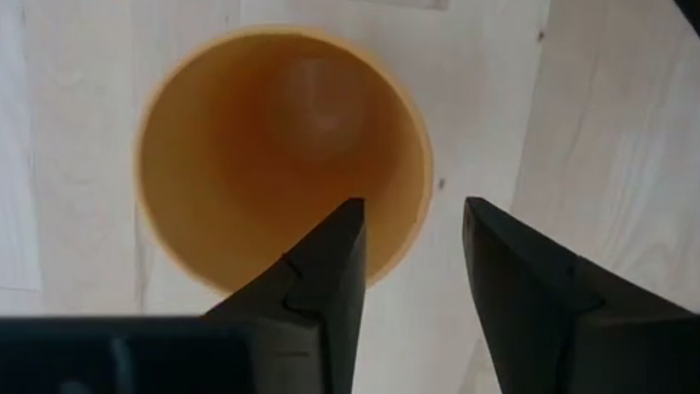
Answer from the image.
Is the tan cup further left than the gripper is? Answer: Yes
remaining end effector advance to the tan cup (cm)? Digits only. Answer: 10.7
